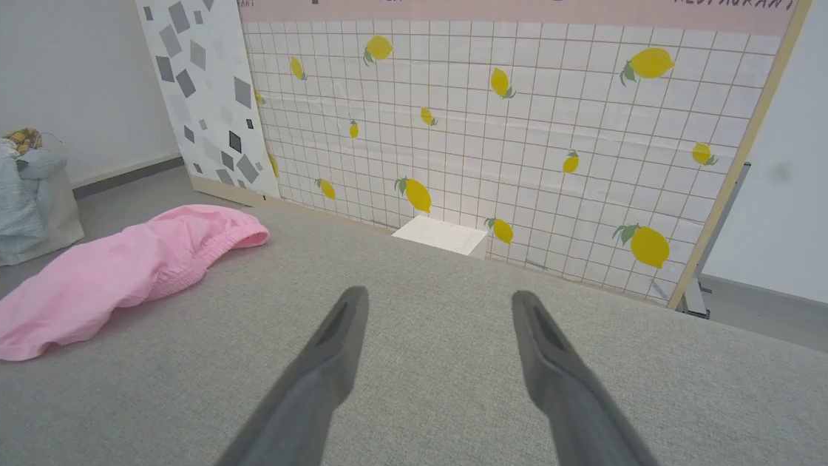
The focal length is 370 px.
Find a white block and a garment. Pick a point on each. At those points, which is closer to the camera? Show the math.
White block: pixel (438, 234), depth ≈ 91.4 cm
Garment: pixel (139, 265), depth ≈ 33.7 cm
Comparison: 33.7 < 91.4
Answer: garment
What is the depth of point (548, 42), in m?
0.66
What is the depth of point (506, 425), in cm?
24.7
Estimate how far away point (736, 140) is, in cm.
59.2
